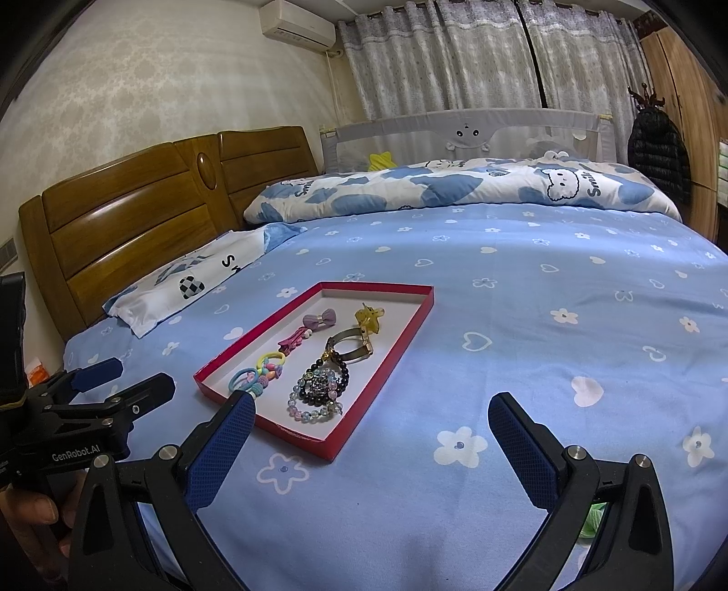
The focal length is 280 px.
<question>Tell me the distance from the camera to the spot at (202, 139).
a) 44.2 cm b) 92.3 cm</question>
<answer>b)</answer>
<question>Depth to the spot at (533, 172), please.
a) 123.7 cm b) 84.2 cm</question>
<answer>b)</answer>
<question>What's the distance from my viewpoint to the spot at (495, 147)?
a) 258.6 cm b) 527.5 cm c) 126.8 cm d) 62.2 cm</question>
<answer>c)</answer>
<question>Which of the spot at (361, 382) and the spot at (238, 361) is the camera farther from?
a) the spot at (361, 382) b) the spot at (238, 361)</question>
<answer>b)</answer>
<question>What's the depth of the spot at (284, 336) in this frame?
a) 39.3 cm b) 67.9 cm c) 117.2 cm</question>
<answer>a)</answer>
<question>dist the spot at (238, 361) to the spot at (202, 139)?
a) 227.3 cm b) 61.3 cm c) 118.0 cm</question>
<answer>c)</answer>
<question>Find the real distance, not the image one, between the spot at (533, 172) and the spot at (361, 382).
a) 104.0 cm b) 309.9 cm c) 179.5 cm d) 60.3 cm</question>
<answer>a)</answer>
